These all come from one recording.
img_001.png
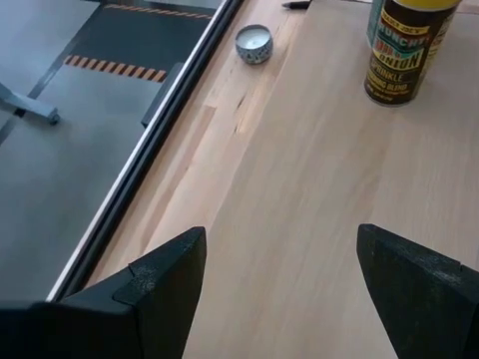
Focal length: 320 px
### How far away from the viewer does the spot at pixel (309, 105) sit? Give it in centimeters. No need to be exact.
31 cm

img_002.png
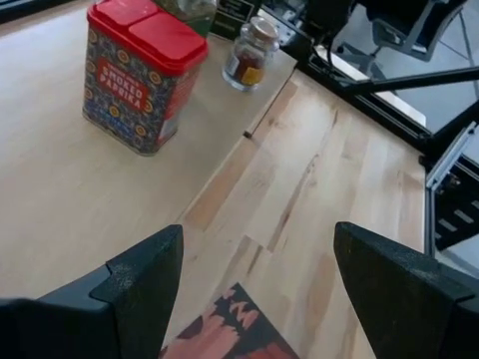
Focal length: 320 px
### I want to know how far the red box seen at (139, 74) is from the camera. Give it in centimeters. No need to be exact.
19 cm

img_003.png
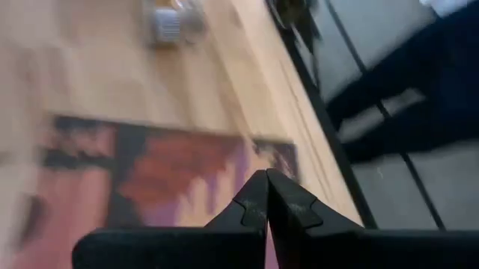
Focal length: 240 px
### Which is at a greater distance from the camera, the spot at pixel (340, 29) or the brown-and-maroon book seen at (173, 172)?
the spot at pixel (340, 29)

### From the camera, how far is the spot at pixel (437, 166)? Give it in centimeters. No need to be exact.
158 cm

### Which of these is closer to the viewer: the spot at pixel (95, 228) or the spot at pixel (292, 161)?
the spot at pixel (95, 228)

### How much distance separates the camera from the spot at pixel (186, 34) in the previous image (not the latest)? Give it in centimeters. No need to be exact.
20 cm

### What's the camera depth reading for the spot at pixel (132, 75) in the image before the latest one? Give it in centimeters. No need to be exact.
19 cm

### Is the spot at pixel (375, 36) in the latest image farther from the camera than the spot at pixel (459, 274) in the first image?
yes

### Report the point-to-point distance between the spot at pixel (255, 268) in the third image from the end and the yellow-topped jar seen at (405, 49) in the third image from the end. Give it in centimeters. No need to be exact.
20 cm

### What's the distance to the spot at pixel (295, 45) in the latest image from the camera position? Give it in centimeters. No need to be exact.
32 cm

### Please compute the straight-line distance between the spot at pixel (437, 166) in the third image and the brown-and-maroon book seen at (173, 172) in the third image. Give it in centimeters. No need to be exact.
194 cm

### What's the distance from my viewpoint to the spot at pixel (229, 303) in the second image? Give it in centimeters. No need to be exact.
34 cm

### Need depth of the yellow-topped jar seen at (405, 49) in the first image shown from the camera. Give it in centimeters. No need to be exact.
24 cm

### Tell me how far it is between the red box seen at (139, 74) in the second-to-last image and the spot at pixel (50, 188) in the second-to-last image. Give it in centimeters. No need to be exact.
9 cm

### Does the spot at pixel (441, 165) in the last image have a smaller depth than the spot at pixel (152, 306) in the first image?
no

